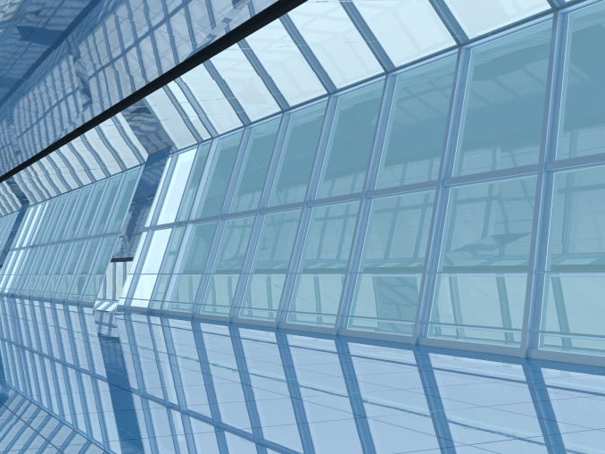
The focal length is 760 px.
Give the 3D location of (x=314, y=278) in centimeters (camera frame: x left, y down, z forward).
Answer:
(-57, 238, 4005)

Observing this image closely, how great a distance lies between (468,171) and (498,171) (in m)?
37.2

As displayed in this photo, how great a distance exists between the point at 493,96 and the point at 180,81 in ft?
135

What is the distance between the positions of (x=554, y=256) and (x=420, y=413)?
46.1 metres

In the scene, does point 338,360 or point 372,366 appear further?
point 338,360

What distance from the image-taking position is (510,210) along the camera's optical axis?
48.4 m

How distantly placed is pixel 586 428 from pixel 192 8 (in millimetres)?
5374

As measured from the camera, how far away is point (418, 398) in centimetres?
637

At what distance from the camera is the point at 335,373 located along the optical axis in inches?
312

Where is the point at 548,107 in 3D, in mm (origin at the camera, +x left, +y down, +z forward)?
(-3280, -1569, 10199)

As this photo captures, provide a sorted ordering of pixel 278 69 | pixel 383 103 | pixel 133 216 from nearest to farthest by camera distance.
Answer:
pixel 278 69 → pixel 383 103 → pixel 133 216

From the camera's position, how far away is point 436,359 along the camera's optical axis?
9278 millimetres

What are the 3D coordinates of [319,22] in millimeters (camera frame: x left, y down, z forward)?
(-219, -2344, 8670)

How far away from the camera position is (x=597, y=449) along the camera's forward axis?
4.59m

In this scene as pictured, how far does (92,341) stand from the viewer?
1132 cm

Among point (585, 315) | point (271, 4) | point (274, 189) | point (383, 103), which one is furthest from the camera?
point (585, 315)

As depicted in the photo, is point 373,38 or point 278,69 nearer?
point 373,38

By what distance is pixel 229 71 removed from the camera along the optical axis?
1084cm

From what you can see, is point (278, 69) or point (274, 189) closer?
point (278, 69)

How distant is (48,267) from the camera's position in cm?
5536

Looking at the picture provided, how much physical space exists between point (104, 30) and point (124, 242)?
12.7 m

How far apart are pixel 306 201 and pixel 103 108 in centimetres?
448

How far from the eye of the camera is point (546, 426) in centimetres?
525
